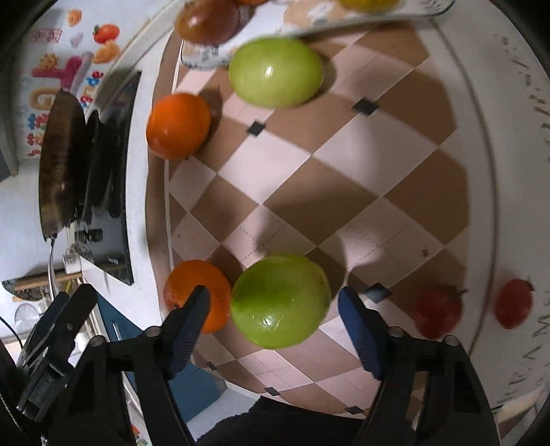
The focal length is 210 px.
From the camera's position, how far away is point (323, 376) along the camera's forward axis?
141 mm

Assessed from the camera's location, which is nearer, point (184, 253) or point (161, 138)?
point (161, 138)

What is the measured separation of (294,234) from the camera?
142 mm

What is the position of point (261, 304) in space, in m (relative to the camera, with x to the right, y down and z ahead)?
(-0.006, 0.035, 0.099)

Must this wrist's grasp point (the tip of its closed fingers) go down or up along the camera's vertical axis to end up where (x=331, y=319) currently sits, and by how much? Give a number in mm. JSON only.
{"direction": "down", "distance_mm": 23}

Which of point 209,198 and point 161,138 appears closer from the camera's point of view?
point 161,138

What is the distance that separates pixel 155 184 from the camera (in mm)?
220

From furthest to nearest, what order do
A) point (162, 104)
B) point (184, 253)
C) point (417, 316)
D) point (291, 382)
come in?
point (184, 253) > point (291, 382) > point (162, 104) > point (417, 316)

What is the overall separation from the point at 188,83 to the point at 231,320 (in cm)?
25.7

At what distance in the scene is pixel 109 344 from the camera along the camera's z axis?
61 mm

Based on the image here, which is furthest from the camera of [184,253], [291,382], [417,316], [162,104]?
[184,253]

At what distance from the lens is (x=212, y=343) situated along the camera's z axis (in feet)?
0.653

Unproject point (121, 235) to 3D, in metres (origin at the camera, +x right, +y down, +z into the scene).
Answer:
(-0.248, 0.004, 0.280)

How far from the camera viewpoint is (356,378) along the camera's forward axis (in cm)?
12.7

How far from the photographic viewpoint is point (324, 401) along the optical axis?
0.468 ft

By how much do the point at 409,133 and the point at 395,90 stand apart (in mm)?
32

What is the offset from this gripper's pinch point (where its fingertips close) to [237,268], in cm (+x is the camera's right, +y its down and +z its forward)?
(-3.1, -0.8, 4.0)

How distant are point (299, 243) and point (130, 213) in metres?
0.269

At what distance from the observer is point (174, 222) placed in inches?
8.12

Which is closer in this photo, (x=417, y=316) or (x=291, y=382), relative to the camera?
(x=417, y=316)

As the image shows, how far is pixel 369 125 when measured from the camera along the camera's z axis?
11.0 centimetres

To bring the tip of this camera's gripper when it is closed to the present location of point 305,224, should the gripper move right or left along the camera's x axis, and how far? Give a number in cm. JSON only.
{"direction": "right", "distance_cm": 2.0}

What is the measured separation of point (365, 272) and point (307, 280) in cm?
4.4

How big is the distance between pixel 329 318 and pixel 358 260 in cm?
4.6

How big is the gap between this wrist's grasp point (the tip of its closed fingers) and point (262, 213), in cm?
5.7

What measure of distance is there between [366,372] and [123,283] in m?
0.399

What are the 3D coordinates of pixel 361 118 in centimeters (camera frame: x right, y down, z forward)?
(5.5, -7.2, 11.1)
